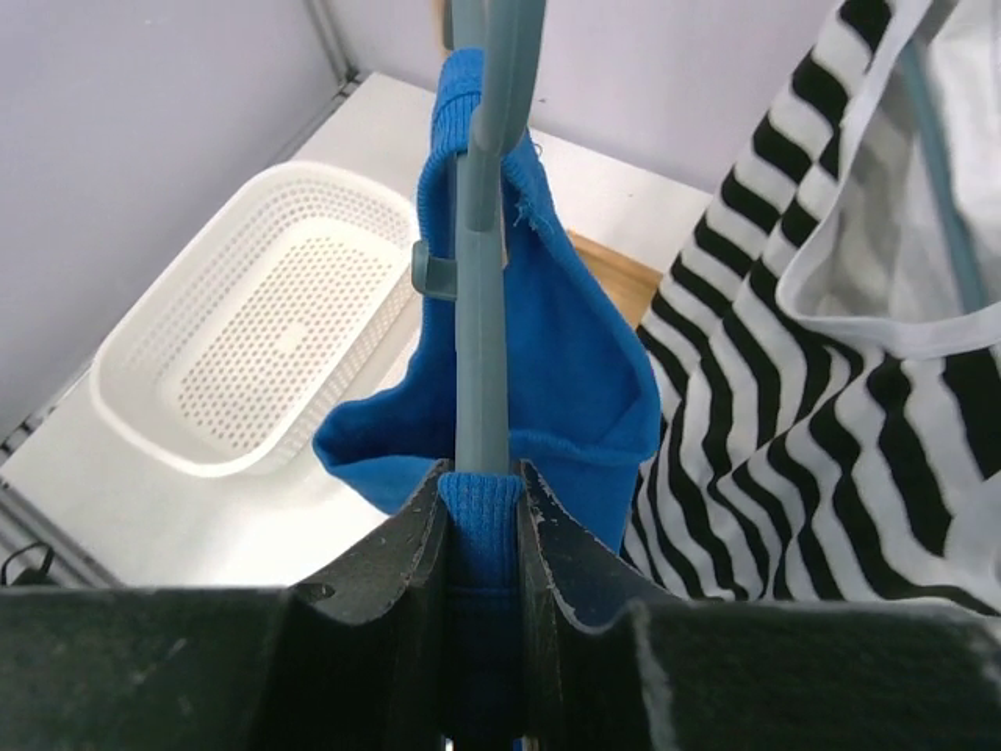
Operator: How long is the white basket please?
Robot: Around 14.2 in.
